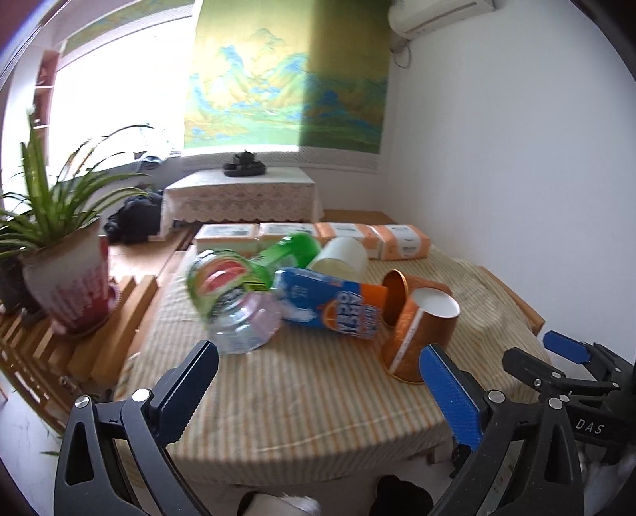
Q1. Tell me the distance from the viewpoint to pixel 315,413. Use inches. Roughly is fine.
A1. Close to 7in.

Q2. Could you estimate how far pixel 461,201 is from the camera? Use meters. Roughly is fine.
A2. It's about 1.09m away.

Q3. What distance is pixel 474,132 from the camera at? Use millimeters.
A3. Roughly 922mm.

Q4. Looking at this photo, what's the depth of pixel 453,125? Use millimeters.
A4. 1056mm, roughly.

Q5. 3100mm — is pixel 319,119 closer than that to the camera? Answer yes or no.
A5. yes

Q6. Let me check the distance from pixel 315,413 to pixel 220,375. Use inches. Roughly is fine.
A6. Straight line: 4in.

